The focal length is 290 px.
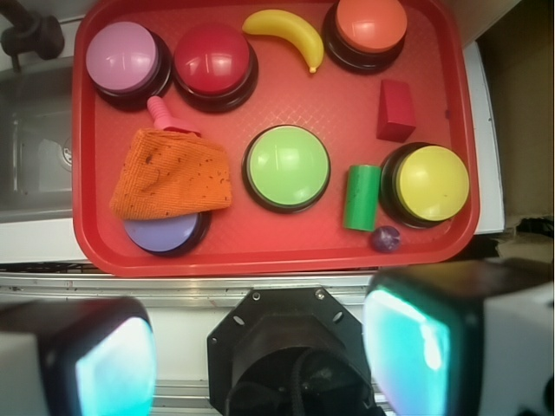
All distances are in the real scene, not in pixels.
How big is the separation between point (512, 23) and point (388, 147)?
197 millimetres

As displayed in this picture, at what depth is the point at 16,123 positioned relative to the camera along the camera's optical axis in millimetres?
302

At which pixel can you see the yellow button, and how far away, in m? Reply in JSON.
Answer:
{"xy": [431, 182], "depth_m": 0.256}

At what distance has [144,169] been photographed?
0.213 metres

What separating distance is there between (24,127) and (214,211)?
0.240 metres

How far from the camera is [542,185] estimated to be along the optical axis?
263 mm

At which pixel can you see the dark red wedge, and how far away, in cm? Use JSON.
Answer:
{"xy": [397, 110], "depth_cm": 27.3}

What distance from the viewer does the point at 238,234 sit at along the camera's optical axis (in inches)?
11.45

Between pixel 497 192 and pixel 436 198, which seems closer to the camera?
pixel 436 198

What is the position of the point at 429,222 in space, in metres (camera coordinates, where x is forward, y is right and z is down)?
(0.263, 0.156, 0.010)

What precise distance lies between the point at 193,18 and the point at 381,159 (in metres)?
0.246

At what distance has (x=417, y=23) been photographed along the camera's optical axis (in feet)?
0.961

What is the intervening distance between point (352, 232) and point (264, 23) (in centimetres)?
22.5

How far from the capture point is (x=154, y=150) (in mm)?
212

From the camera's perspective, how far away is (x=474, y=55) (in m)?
0.301

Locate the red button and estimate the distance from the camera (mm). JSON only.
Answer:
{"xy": [213, 58], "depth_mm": 256}

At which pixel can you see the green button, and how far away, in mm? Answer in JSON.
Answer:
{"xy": [287, 166], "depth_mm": 266}

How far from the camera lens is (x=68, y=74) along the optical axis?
0.300m

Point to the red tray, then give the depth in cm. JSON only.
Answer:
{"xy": [260, 256], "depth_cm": 28.7}

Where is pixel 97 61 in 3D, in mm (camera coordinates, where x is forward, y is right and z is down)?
(267, -163, -148)
